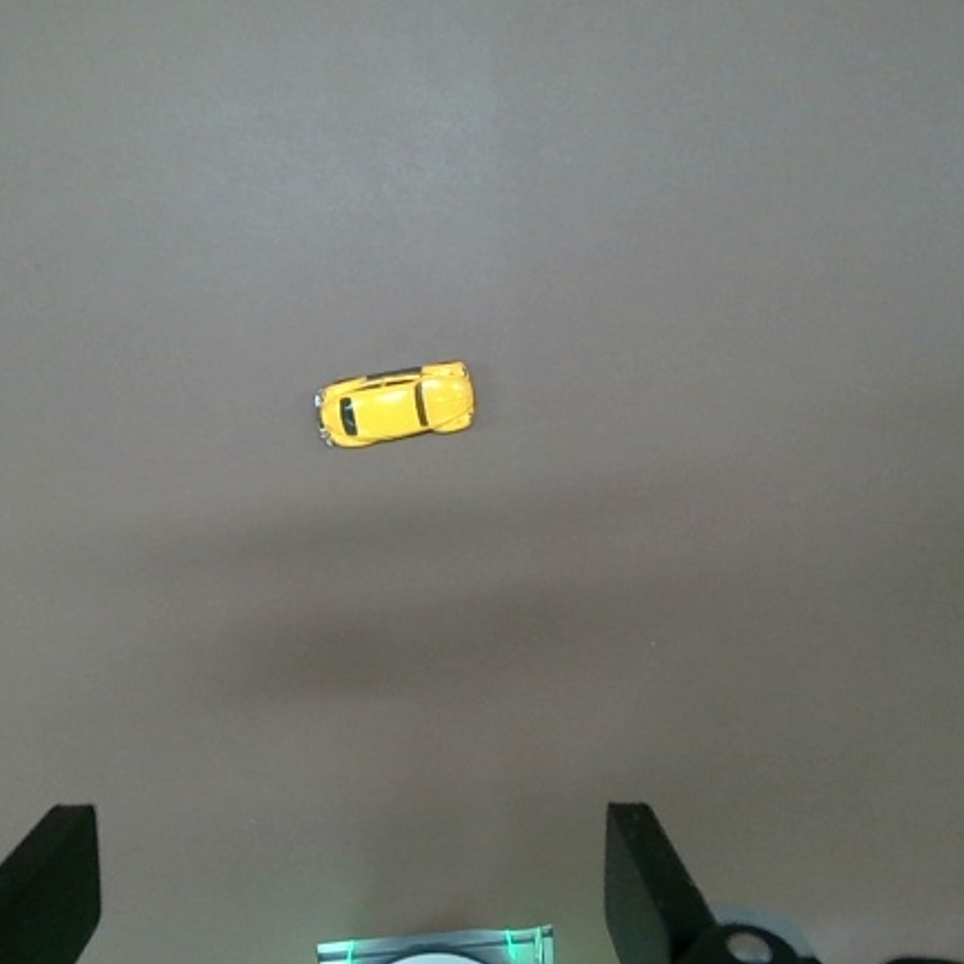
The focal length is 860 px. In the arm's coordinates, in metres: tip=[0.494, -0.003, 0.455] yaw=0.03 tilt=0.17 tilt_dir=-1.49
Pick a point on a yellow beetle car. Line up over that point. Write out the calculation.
Yellow beetle car: at (389, 405)
Spot straight below the gripper: (386, 423)
Error right in the image: about 0.002 m
Error up in the image: about 0.013 m
Image right, in the arm's axes = (cos(yaw), sin(yaw)) = (cos(0.03), sin(0.03)) = (1.000, 0.030)
Image up, in the arm's axes = (-sin(yaw), cos(yaw)) = (-0.030, 1.000)
Move = error right * image right + error up * image up = 0.002 * (1.000, 0.030) + 0.013 * (-0.030, 1.000) = (0.002, 0.013) m
Goal = tip + move = (0.494, -0.003) + (0.002, 0.013) = (0.496, 0.010) m
Distance to move = sqrt(0.002^2 + 0.013^2) = 0.013 m
Already lined up (within 0.02 m)? 0.013 < 0.02, so yes
